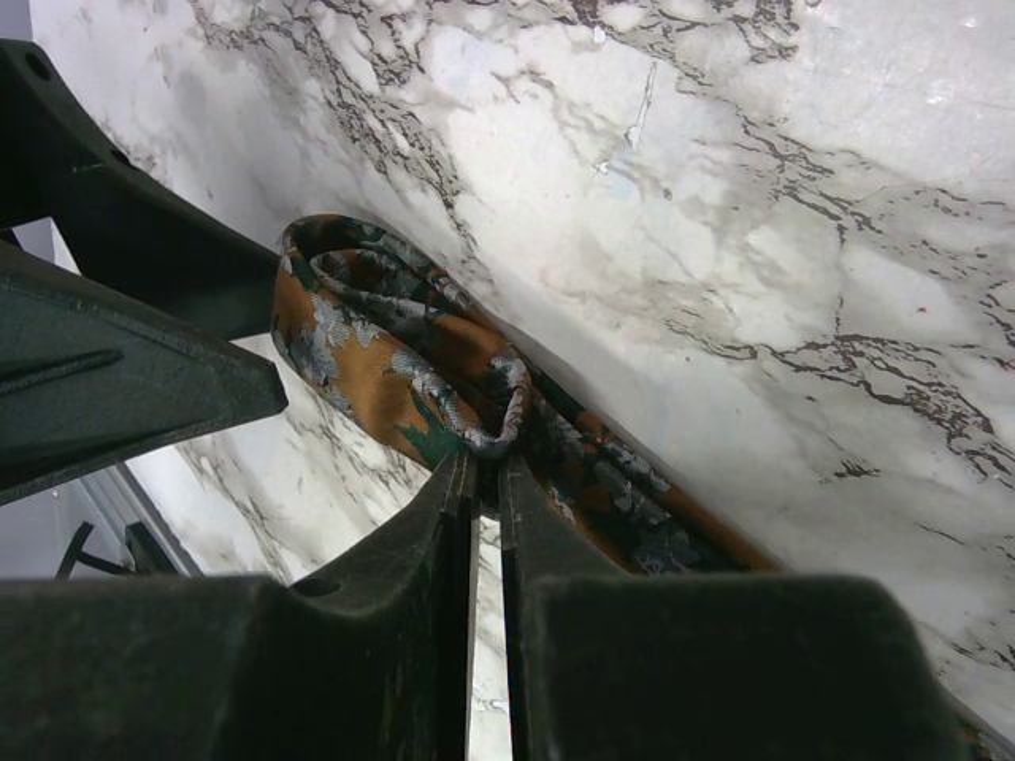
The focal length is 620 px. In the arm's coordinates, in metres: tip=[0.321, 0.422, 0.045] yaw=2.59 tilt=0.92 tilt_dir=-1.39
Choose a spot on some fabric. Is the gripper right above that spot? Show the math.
Fabric: at (375, 325)
Where the gripper would land: (488, 466)
Offset right in the image ~ -0.033 m
Offset up in the image ~ 0.031 m
Image right, in the arm's axes = (cos(yaw), sin(yaw)) = (cos(2.59), sin(2.59)) = (-0.852, 0.524)
Image up, in the arm's axes = (-sin(yaw), cos(yaw)) = (-0.524, -0.852)
Move = offset right * image right + offset up * image up = -0.033 * (-0.852, 0.524) + 0.031 * (-0.524, -0.852) = (0.012, -0.044) m
Target = tip + move = (0.321, 0.422) + (0.012, -0.044) = (0.333, 0.378) m
Distance to move = sqrt(0.012**2 + (-0.044)**2) = 0.046 m
Lined up (within 0.02 m)? 0.046 >= 0.02, so no
